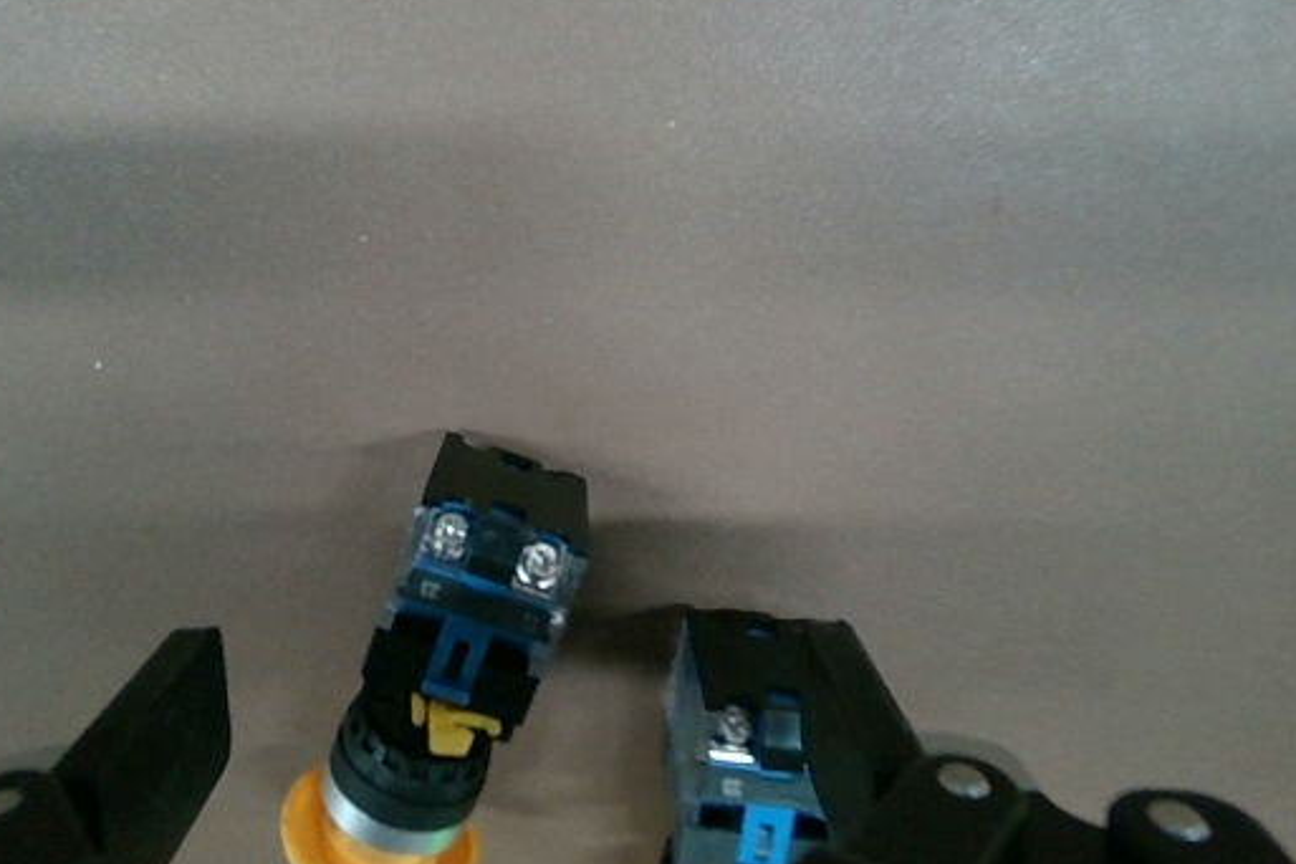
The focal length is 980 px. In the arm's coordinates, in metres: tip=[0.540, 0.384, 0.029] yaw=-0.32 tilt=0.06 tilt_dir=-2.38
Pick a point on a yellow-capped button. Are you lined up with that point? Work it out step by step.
Yellow-capped button: pixel (450, 693)
Going straight down, the gripper lands at: (515, 645)
Error right in the image ≈ -0.010 m
Error up in the image ≈ -0.002 m
Image right, in the arm's axes = (cos(yaw), sin(yaw)) = (cos(-0.32), sin(-0.32)) = (0.949, -0.315)
Image up, in the arm's axes = (-sin(yaw), cos(yaw)) = (0.315, 0.949)
Move = error right × image right + error up × image up = -0.010 × (0.949, -0.315) + (-0.002) × (0.315, 0.949) = (-0.010, 0.001) m
Goal = tip + move = (0.540, 0.384) + (-0.010, 0.001) = (0.530, 0.385) m
Length of the move = √((-0.010)² + 0.001²) = 0.010 m
Lined up (within 0.02 m)? 0.010 < 0.02, so yes
